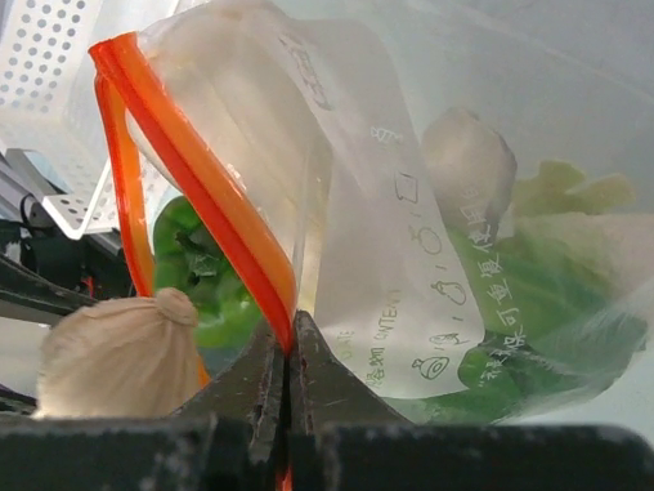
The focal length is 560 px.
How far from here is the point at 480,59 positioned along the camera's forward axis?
13.96 inches

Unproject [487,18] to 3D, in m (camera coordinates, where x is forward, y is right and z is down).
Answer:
(0.352, 0.099, -0.141)

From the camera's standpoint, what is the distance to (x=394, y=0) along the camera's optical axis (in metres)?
0.39

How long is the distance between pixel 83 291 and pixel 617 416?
1.582 feet

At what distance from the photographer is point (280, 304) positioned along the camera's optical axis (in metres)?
0.12

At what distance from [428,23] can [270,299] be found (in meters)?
0.31

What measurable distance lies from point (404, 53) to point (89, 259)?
382 mm

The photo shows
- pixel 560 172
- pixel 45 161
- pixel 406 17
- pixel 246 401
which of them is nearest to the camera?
pixel 246 401

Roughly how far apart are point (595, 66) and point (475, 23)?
0.08 metres

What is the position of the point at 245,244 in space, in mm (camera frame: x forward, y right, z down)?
(117, -18, 0)

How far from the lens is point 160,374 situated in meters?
0.14

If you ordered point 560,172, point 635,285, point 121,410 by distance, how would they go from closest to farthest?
point 121,410, point 635,285, point 560,172

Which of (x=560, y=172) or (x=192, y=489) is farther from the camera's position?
(x=560, y=172)

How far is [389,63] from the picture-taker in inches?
14.97

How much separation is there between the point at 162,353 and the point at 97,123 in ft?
1.62

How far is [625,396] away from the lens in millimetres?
323

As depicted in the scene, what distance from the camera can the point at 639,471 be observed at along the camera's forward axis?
3.4 cm

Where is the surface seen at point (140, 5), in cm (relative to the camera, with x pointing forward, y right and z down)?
(52.1, -17.9, -23.0)

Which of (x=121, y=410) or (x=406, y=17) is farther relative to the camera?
(x=406, y=17)

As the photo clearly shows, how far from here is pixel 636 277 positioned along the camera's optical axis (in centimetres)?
30.3

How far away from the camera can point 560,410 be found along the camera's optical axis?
0.34 meters

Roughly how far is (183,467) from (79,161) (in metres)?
0.59

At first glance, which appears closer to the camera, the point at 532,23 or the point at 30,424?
the point at 30,424
